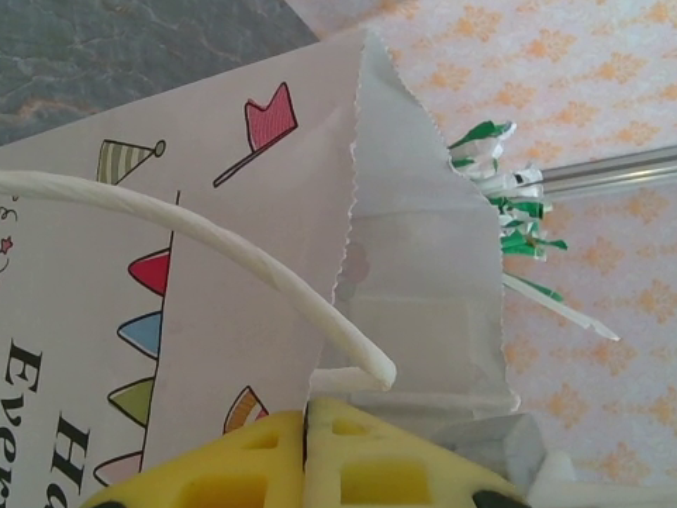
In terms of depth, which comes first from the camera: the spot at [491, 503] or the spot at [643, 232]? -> spot at [491, 503]
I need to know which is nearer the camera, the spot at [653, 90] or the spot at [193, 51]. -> spot at [193, 51]
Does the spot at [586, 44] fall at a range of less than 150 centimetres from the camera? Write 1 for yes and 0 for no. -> 1
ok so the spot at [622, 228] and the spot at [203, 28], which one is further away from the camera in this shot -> spot at [622, 228]
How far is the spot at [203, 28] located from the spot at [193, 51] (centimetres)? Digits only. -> 2.9
